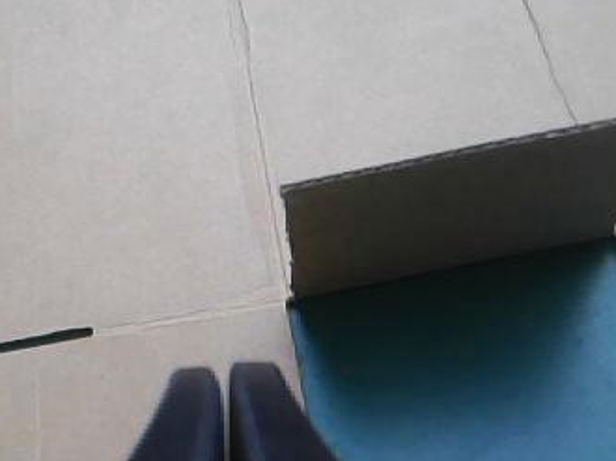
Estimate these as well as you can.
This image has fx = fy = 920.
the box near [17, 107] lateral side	left
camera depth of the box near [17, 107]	0.336m
